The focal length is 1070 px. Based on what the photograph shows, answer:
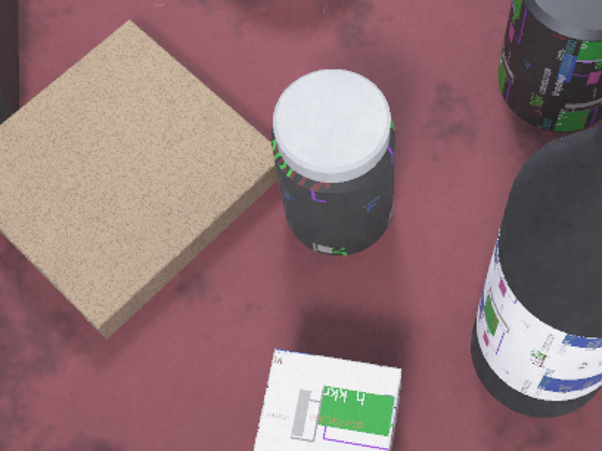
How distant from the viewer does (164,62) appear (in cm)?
64.2

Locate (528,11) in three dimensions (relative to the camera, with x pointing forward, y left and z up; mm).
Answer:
(542, -118, 111)

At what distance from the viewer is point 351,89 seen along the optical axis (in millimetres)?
523

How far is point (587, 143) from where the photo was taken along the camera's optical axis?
369mm

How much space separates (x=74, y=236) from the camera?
0.603m

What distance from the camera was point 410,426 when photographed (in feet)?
1.877

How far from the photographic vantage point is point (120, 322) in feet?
1.964

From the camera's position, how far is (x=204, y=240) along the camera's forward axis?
61.0 centimetres

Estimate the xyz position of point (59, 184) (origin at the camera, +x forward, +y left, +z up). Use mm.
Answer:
(615, 136, 23)

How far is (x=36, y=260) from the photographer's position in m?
0.599

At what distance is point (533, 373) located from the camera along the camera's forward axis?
1.633 ft

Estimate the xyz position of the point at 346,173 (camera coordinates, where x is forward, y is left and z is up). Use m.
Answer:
(0.510, -0.021, 0.025)
